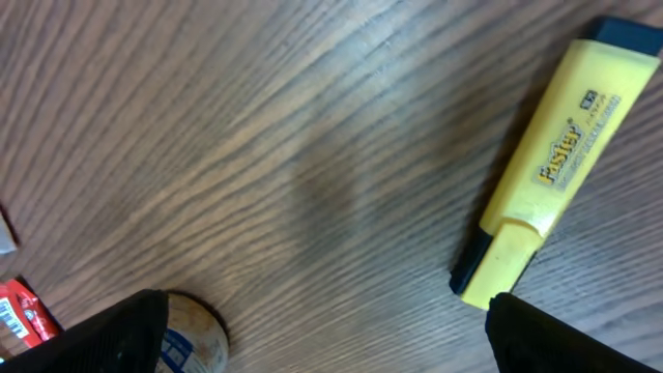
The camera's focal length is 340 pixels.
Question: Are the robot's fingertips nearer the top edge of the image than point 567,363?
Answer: Yes

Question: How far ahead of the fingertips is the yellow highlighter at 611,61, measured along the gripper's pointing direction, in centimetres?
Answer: Approx. 4.0 centimetres

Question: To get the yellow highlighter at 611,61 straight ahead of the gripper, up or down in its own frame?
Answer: Up

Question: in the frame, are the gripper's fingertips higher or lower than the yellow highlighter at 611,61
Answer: Lower

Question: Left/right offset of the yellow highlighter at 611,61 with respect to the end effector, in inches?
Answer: 3.5 inches to the right

